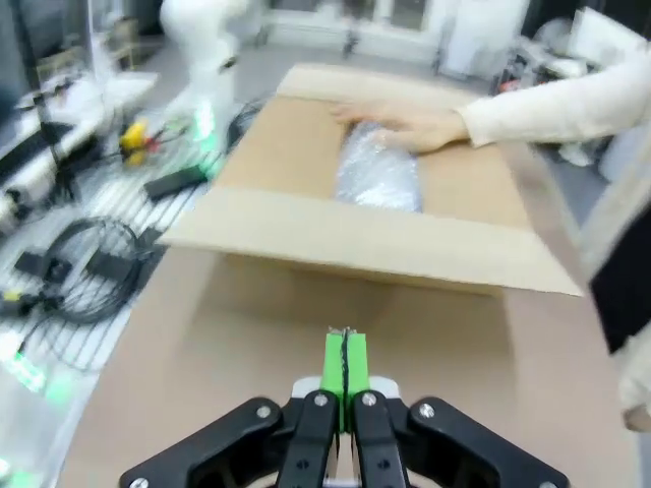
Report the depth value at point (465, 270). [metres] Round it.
About 0.27 metres
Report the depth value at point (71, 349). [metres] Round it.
About 0.48 metres
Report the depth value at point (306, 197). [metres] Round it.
About 0.36 metres
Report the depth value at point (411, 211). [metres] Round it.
About 0.36 metres
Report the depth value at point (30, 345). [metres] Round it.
About 0.46 metres
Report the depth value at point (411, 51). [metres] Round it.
About 3.77 metres
